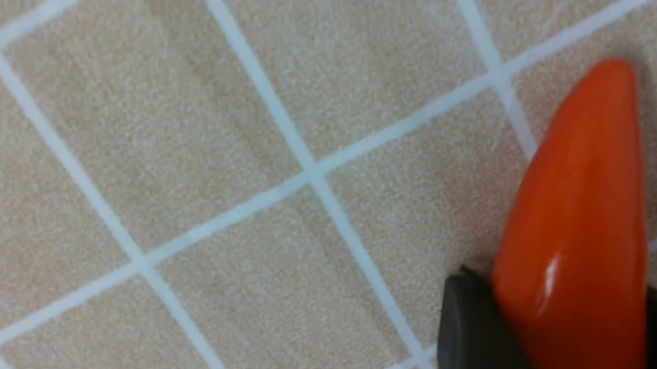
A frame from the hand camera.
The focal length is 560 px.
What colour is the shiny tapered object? Orange-red
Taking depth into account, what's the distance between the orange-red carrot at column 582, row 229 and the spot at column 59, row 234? 9.8cm
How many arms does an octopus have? Eight arms
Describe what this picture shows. A shiny, tapered orange-red object sits by dark gripper-like parts at the lower right, over a beige surface with a grid of pale lines.
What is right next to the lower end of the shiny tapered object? Dark gripper-like parts
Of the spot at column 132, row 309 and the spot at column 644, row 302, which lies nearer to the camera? the spot at column 644, row 302
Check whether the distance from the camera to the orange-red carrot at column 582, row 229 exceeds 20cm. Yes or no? no
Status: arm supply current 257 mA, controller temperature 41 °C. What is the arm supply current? The arm supply current is 257 mA.
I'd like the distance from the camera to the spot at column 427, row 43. 10.5cm
